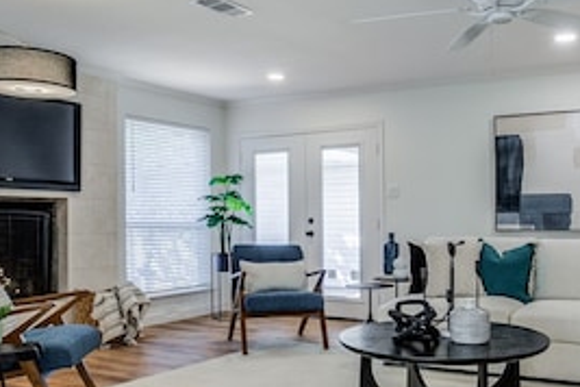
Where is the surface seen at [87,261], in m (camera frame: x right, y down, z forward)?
(-1.75, 0.63, 5.89)

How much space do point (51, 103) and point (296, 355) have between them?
2908 mm

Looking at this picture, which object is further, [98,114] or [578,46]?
[98,114]

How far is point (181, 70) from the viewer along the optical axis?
6.03 metres

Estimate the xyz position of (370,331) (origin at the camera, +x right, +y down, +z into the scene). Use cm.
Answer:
(45, 75, 334)

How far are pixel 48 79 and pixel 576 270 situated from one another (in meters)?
3.69

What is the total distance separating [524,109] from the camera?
557 centimetres

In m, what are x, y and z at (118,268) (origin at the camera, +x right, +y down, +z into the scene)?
(-1.57, 0.73, 6.22)

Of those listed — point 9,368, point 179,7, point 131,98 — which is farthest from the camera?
point 131,98

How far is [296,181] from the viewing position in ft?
23.1

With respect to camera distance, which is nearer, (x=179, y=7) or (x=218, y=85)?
(x=179, y=7)

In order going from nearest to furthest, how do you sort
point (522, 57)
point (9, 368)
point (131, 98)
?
point (9, 368), point (522, 57), point (131, 98)

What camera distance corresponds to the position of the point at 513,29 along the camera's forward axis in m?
4.45

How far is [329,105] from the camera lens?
6850mm

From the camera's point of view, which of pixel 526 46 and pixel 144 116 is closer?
pixel 526 46

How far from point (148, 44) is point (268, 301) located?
221 centimetres

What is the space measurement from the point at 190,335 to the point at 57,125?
2.16 meters

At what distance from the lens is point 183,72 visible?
6116 millimetres

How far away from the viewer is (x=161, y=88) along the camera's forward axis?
678 cm

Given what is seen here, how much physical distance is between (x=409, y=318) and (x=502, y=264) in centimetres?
165

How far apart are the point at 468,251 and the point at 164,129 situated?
11.7 feet

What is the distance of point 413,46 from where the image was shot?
4957 mm

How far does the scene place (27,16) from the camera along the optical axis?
4.57 m
